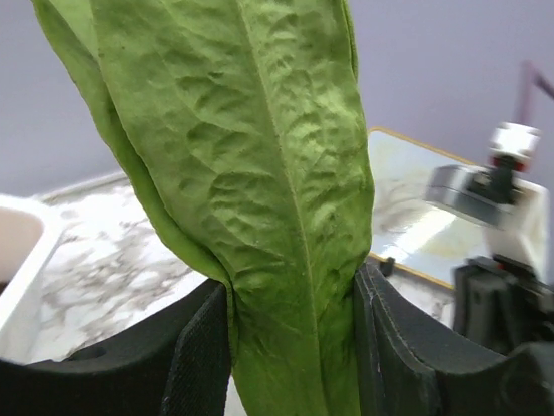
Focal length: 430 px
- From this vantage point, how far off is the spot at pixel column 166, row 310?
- Approx. 10 cm.
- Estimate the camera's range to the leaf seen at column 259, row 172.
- Approx. 11 cm.
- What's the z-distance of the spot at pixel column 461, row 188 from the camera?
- Approx. 22 cm.
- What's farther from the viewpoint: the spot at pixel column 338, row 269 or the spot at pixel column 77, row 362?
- The spot at pixel column 338, row 269.
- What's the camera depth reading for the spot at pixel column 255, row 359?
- Approx. 13 cm.
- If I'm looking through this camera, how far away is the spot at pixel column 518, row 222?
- Approx. 21 cm.
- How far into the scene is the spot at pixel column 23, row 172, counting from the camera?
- Approx. 64 cm.
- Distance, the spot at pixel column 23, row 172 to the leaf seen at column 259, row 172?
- Approx. 64 cm.
